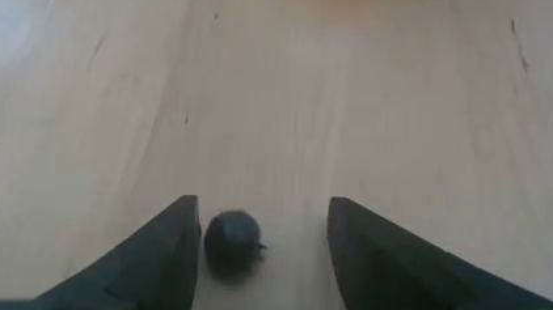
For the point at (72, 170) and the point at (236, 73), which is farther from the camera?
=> point at (236, 73)
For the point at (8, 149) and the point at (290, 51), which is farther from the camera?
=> point at (290, 51)
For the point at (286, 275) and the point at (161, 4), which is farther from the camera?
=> point at (161, 4)
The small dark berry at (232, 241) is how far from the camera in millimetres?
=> 102
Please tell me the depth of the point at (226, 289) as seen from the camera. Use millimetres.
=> 103
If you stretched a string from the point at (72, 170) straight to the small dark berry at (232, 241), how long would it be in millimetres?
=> 53
